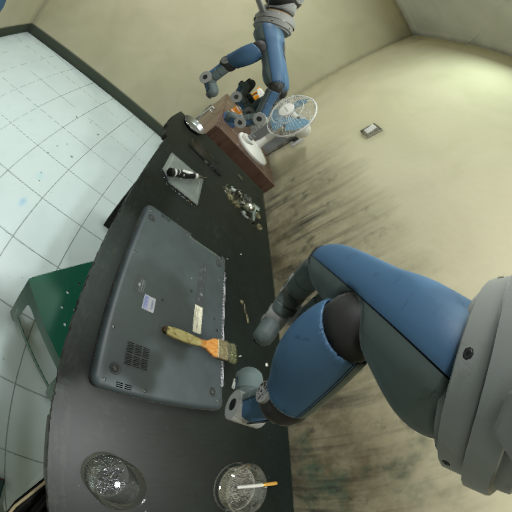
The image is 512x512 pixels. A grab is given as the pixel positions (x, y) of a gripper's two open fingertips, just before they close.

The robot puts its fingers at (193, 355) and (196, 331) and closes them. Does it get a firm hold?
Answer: Yes

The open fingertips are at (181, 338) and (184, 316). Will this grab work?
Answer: No

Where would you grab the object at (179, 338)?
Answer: [[200, 355], [201, 332]]

